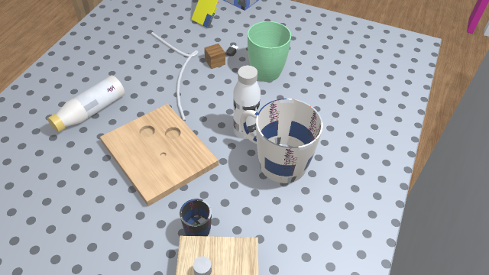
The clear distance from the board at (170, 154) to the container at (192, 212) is 55 millimeters.
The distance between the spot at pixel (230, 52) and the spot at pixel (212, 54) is 52 millimeters.
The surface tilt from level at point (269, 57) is 87 degrees.
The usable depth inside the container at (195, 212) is 42 millimeters.
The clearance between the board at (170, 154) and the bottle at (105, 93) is 51 millimeters.
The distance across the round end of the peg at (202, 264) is 23 millimeters.
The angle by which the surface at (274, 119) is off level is 85 degrees.
